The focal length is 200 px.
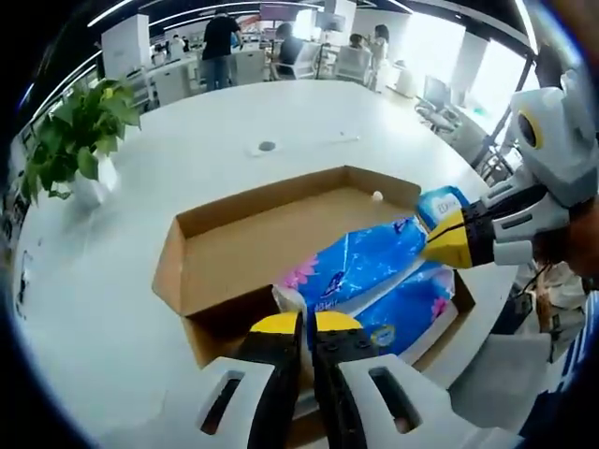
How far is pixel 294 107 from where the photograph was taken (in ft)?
1.916

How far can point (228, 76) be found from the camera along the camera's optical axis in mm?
2059

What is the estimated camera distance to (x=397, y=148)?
0.500 meters

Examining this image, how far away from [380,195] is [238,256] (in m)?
0.222

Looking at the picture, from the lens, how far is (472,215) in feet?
0.366

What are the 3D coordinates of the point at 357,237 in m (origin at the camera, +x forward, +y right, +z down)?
(0.141, 0.037, 0.010)

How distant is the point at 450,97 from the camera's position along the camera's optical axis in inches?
75.15

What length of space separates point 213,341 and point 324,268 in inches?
6.19

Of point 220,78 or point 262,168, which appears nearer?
point 262,168

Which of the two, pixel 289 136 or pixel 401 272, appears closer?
pixel 401 272

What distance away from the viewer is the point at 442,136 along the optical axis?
210.8 centimetres

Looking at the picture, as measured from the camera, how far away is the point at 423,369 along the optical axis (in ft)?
0.415

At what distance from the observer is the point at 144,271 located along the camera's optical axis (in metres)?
0.233

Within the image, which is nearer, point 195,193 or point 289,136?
point 195,193

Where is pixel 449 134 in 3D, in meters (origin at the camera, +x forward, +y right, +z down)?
(1.995, 1.965, -1.220)

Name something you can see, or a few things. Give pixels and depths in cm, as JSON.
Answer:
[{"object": "blue plastic tissue pack", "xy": [366, 267], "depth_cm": 12.5}, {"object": "open cardboard shoe box", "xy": [170, 267], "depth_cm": 16.6}]

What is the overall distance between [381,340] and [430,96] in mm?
2947

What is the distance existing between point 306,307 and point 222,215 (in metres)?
0.215
